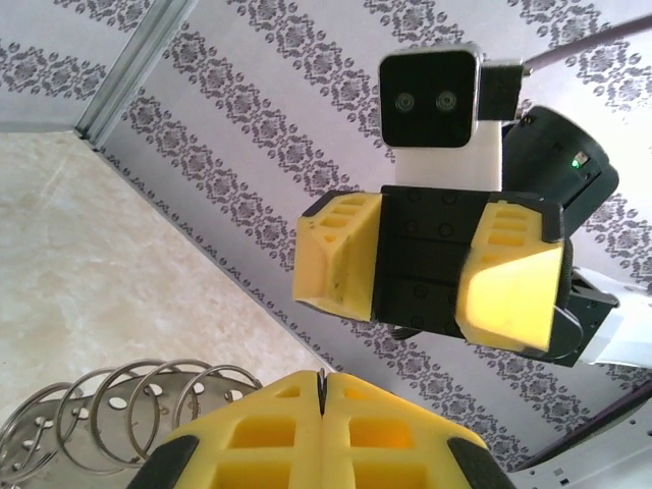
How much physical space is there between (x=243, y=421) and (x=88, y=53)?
0.690 metres

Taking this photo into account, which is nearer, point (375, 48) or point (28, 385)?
point (28, 385)

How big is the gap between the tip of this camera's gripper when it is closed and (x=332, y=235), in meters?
0.060

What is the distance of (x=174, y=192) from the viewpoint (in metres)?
0.723

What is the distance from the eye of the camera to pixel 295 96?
0.646 metres

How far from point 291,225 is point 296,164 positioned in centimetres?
10.6

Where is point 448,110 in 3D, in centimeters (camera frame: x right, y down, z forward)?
(5.7, -6.0, 17.5)

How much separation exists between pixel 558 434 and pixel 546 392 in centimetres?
9.1

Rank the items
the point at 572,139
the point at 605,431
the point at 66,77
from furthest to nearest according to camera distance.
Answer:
the point at 66,77
the point at 605,431
the point at 572,139

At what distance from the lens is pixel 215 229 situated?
0.729m

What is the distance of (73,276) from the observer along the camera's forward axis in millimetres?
428

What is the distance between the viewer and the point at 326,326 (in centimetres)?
74.4

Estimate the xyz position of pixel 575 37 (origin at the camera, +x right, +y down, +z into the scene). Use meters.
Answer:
(0.363, -0.299, 0.562)

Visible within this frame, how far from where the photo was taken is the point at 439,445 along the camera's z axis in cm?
6.2

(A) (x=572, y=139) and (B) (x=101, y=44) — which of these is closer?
(A) (x=572, y=139)

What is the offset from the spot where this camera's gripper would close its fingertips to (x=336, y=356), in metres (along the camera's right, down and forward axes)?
(0.032, 0.169, 0.659)

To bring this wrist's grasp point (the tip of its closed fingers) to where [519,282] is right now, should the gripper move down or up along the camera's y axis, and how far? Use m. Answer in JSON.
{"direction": "up", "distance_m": 0.024}

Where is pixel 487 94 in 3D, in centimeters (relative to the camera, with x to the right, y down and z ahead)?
(7.2, -6.5, 17.0)

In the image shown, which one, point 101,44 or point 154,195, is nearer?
point 101,44

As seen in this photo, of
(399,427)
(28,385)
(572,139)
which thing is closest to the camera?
(399,427)

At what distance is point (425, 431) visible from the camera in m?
0.066

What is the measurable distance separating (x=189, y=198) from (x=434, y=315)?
0.618 metres

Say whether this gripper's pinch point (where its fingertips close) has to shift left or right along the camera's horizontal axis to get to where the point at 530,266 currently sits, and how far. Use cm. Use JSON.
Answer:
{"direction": "right", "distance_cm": 6.0}

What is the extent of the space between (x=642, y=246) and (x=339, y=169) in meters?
0.494

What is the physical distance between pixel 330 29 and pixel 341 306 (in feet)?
1.930

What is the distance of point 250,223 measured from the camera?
0.716 metres

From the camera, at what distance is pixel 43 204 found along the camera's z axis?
1.548ft
